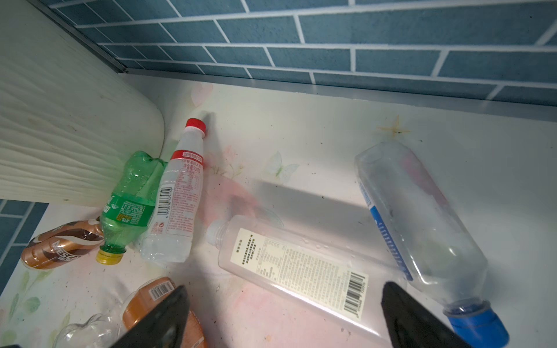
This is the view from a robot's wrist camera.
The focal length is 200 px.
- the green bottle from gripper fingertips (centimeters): 28.8
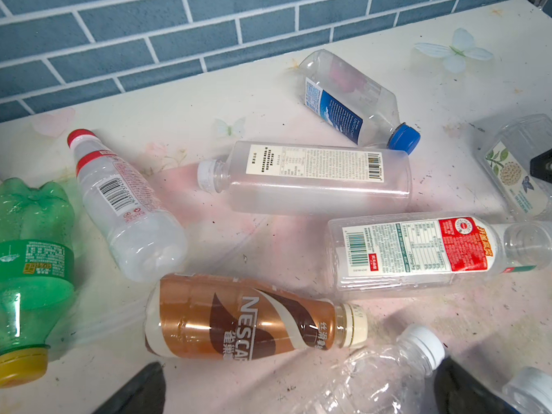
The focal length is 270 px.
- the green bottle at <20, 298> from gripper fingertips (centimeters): 23.8
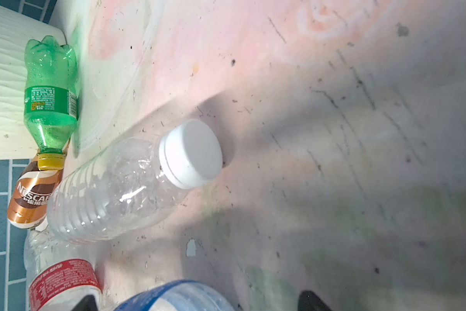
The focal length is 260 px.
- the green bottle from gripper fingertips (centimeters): 30.8
